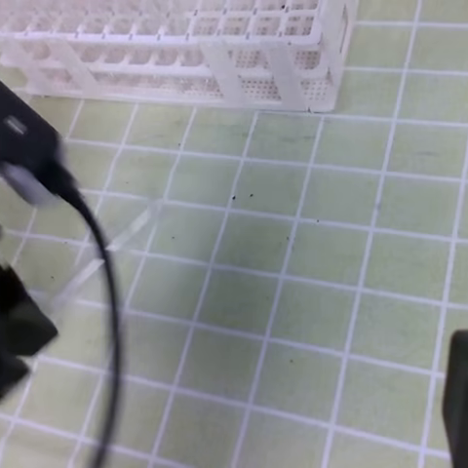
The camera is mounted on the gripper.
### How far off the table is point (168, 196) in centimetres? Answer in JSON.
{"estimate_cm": 0.0}

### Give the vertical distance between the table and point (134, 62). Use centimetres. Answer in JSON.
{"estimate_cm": 2.9}

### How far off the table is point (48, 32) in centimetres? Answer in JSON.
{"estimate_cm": 5.9}

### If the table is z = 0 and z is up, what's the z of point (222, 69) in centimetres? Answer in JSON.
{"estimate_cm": 3.7}

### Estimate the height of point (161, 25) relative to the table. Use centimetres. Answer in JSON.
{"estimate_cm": 6.0}

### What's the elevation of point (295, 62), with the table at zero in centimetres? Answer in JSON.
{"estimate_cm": 4.0}

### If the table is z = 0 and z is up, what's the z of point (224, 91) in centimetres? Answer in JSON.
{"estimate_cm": 1.5}

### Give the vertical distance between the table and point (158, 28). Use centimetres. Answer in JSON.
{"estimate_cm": 5.9}

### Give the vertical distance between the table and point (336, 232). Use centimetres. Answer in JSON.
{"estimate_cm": 0.0}

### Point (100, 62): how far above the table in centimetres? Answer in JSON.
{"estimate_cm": 3.2}

